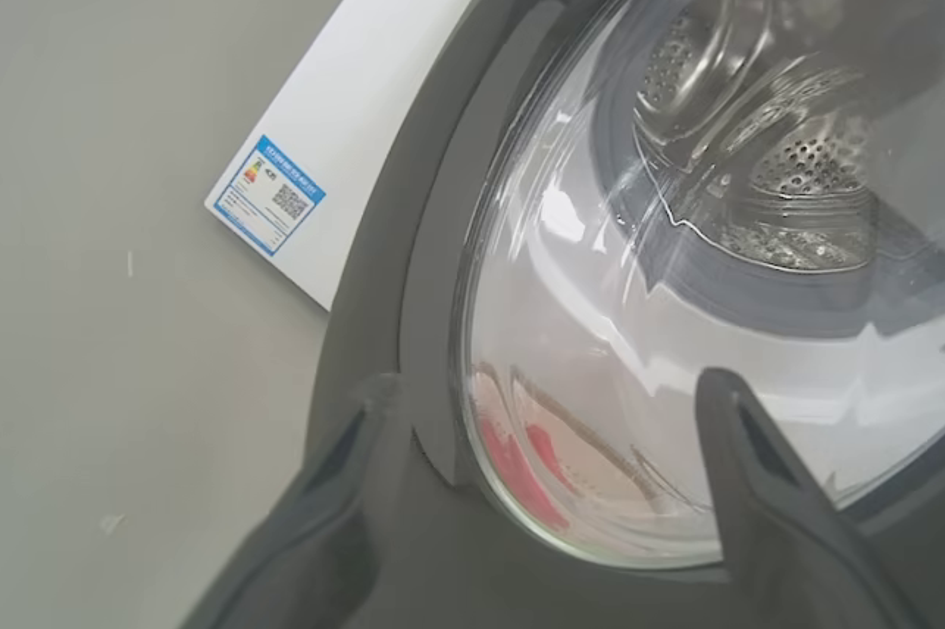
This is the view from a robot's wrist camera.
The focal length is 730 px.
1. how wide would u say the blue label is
7.6cm
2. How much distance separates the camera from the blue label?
66.4cm
